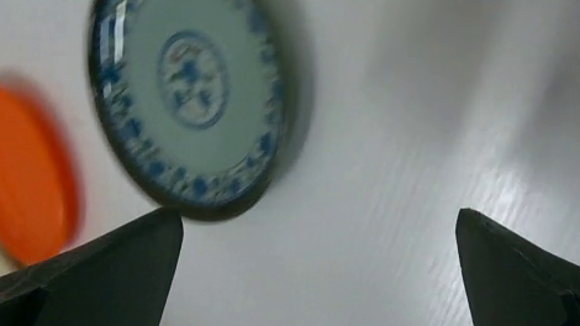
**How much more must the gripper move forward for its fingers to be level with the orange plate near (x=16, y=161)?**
About 16.7 centimeters

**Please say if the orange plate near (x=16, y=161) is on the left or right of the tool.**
Left

